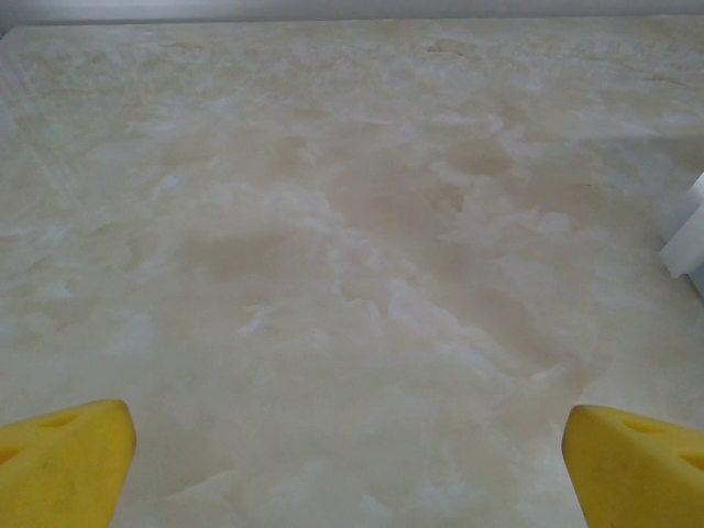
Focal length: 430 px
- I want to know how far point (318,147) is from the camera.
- Approximately 0.257 m.
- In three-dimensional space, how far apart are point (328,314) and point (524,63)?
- Approximately 0.268 m.
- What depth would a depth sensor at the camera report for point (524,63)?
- Approximately 0.327 m.
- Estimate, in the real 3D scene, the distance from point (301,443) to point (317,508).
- Approximately 0.021 m.
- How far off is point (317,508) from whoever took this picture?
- Approximately 0.136 m.
